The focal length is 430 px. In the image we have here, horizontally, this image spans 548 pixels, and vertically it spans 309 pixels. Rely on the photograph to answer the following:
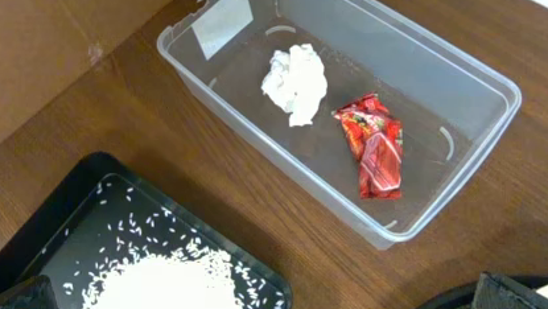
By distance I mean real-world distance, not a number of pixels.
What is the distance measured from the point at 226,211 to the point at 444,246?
224 millimetres

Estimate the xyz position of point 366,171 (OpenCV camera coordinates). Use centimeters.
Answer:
(9.4, 1.6, 43.8)

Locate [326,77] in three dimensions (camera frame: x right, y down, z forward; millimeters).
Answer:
(64, -94, 519)

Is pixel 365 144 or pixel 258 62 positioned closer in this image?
pixel 365 144

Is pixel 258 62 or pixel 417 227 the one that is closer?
pixel 417 227

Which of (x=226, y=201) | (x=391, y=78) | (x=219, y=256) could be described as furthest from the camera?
(x=391, y=78)

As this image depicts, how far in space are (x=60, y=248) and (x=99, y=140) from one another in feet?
0.430

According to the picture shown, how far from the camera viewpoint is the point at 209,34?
49.3 cm

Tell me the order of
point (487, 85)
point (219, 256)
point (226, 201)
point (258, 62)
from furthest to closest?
point (258, 62) > point (226, 201) > point (219, 256) > point (487, 85)

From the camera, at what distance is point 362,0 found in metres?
0.446

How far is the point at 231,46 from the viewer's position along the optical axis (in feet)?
1.753

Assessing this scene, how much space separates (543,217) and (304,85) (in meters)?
0.277

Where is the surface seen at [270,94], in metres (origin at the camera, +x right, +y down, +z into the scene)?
(-0.005, -0.070, 0.494)

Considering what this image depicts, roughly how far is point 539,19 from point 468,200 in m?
0.270

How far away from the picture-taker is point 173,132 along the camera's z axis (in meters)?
0.507

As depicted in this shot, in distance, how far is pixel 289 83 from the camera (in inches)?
18.81

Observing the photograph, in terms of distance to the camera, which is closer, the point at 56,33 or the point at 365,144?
the point at 365,144

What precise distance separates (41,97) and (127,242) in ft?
0.738

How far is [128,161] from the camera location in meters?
0.496

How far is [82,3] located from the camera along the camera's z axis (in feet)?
1.602

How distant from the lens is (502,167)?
1.494ft

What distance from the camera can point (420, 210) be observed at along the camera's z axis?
44.1 centimetres

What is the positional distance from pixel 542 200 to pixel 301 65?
284 mm
